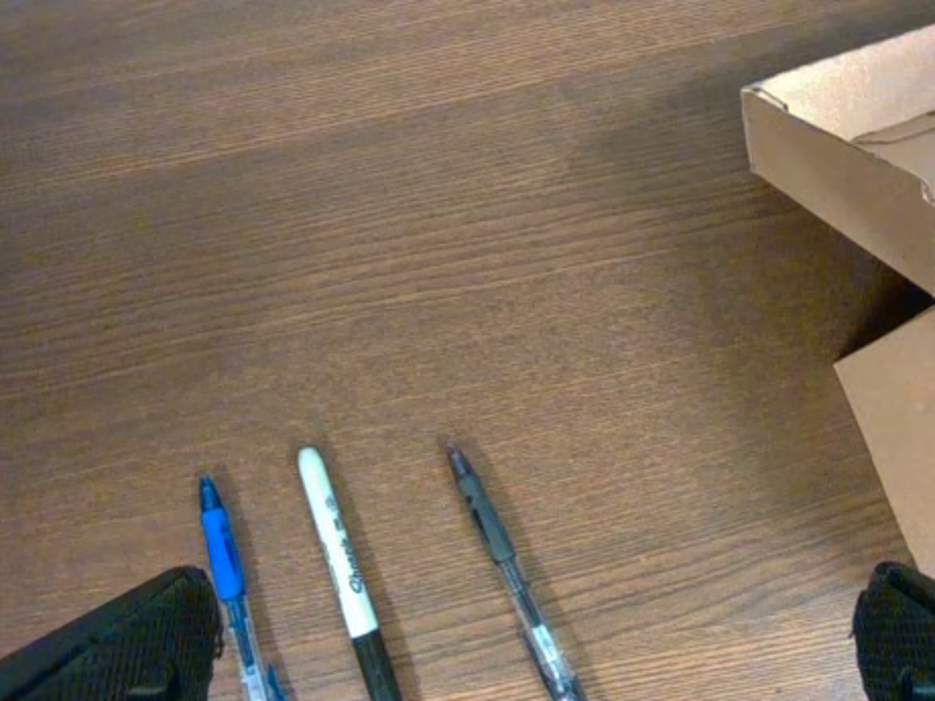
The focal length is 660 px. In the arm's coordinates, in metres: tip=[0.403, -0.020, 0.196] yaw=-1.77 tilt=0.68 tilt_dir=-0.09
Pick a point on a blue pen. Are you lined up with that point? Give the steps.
Blue pen: at (265, 699)
Going straight down, the gripper lands at: (586, 540)
Gap right in the picture ≈ -0.139 m
Gap up in the picture ≈ -0.069 m
Picture right, in the arm's axes = (cos(yaw), sin(yaw)) = (cos(-1.77), sin(-1.77)) = (-0.198, -0.980)
Picture up, in the arm's axes = (-sin(yaw), cos(yaw)) = (0.980, -0.198)
Move = gap right · picture right + gap up · picture up = -0.139 · (-0.198, -0.980) + (-0.069) · (0.980, -0.198) = (-0.040, 0.150) m
Target = tip + move = (0.403, -0.020) + (-0.040, 0.150) = (0.363, 0.130) m
Length of the move = √((-0.040)² + 0.150²) = 0.155 m
Lined up (within 0.02 m)? 0.155 ≥ 0.02, so no
